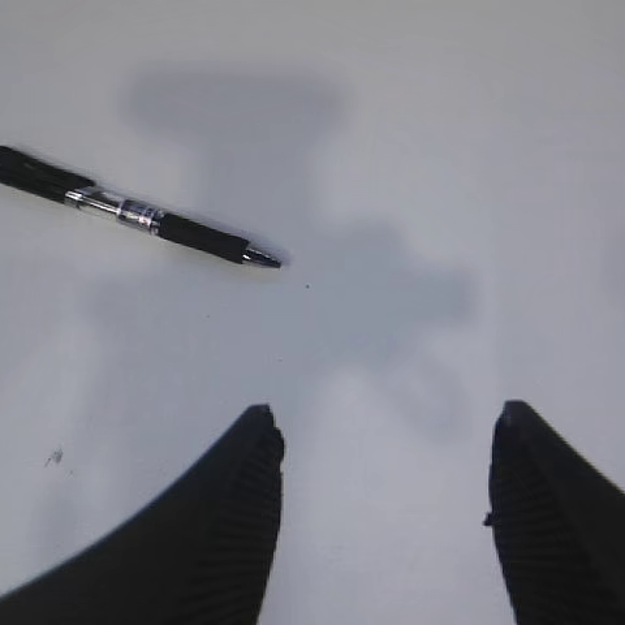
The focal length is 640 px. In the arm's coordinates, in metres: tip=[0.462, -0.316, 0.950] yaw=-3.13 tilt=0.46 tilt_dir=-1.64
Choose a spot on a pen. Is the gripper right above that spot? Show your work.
Pen: at (0, 163)
Spot straight below the gripper: (361, 356)
Error right in the image ≈ -0.156 m
Error up in the image ≈ 0.085 m
Image right, in the arm's axes = (cos(yaw), sin(yaw)) = (cos(-3.13), sin(-3.13)) = (-1.000, -0.012)
Image up, in the arm's axes = (-sin(yaw), cos(yaw)) = (0.012, -1.000)
Move = error right · image right + error up · image up = -0.156 · (-1.000, -0.012) + 0.085 · (0.012, -1.000) = (0.157, -0.083) m
Goal = tip + move = (0.462, -0.316) + (0.157, -0.083) = (0.619, -0.399) m
Distance to move = √(0.157² + (-0.083)²) = 0.178 m
Lined up (within 0.02 m)? 0.178 ≥ 0.02, so no
